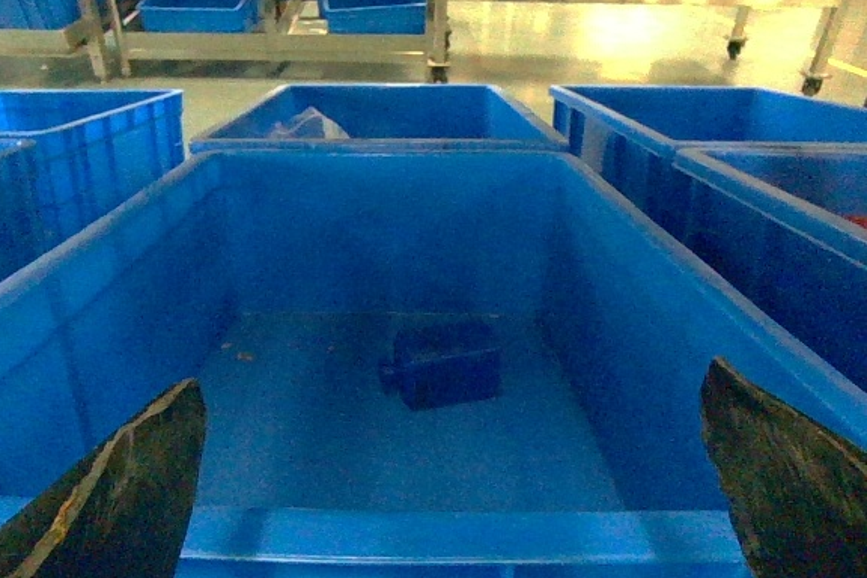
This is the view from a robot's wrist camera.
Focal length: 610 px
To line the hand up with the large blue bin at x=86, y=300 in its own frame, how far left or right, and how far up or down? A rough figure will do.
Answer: 17 cm to the left and 10 cm down
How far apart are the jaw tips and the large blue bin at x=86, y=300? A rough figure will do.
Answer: approx. 27 cm
